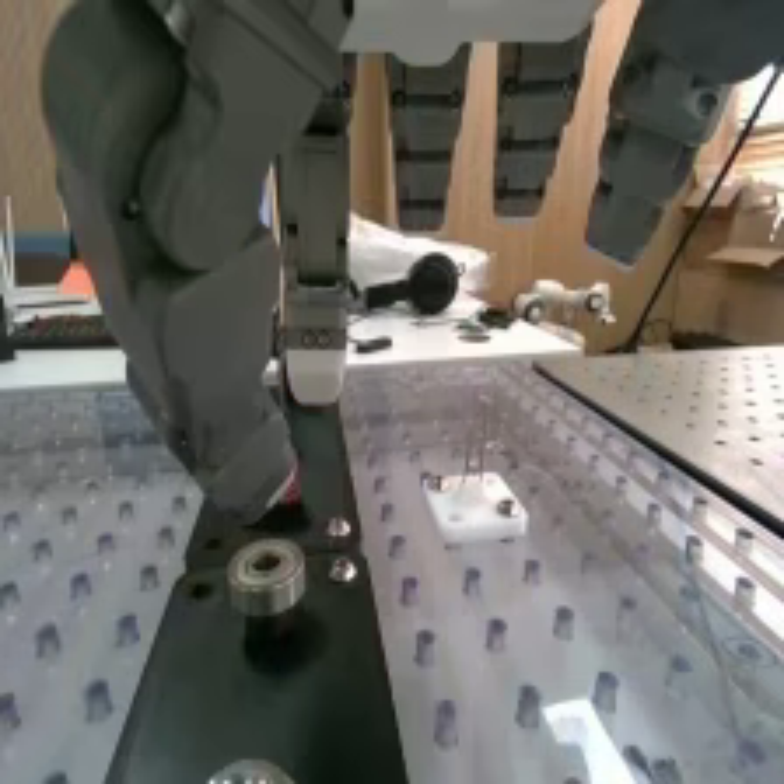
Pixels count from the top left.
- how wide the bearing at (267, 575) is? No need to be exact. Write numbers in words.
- two centimetres
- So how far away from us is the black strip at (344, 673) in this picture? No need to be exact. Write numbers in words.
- thirteen centimetres
